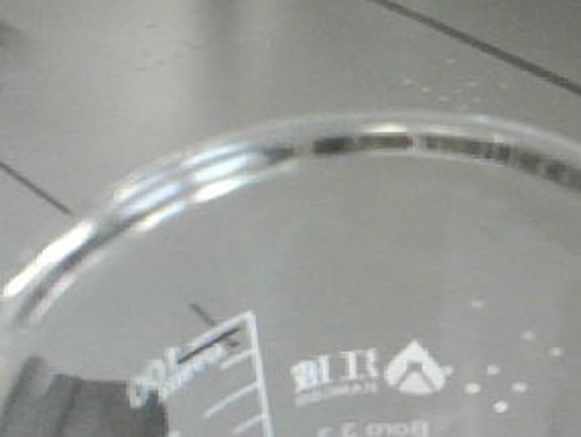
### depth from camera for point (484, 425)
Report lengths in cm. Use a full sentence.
Point (484, 425) appears at a camera distance of 11.2 cm.

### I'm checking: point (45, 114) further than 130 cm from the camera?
Yes.

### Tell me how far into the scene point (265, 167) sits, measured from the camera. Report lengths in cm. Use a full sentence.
Seen from the camera, point (265, 167) lies at a depth of 10.9 cm.

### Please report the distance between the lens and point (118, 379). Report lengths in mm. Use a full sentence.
The camera sees point (118, 379) at a depth of 104 mm.

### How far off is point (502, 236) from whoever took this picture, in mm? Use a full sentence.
From the lens, point (502, 236) is about 109 mm away.

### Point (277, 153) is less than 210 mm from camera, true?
Yes.

